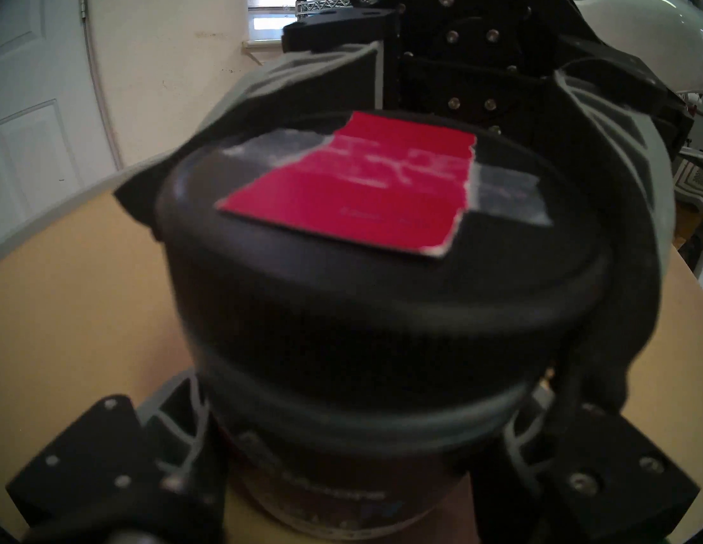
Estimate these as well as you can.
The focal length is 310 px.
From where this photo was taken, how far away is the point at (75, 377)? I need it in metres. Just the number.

0.103

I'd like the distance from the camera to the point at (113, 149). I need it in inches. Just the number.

30.1

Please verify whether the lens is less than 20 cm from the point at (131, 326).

Yep

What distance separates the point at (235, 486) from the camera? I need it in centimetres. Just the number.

8.3

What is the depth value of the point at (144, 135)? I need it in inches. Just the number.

30.7

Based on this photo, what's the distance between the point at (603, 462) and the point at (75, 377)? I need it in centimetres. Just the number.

16.6

